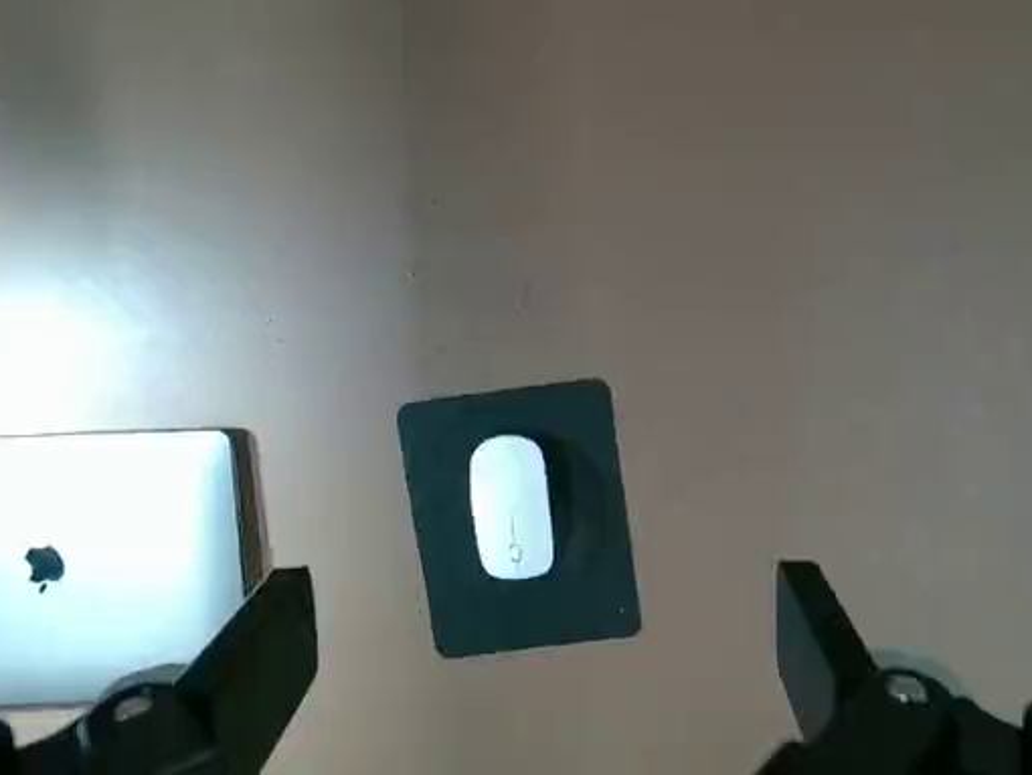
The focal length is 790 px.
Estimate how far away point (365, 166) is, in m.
0.585
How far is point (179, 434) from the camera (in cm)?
60.3
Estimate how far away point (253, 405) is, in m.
0.604
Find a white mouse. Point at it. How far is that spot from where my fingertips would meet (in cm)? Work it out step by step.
Where the fingertips would meet: pixel (552, 567), depth ≈ 15.6 cm
White mouse: pixel (508, 472), depth ≈ 58.4 cm
Ahead = object depth − fingertip depth = 58.4 − 15.6 = 42.8 cm
Right of the fingertips ≈ -5.6 cm
Down from the fingertips ≈ 7.9 cm
Distance = √(ahead² + right² + down²) = √(42.8² + (-5.6)² + 7.9²) = 43.9 cm
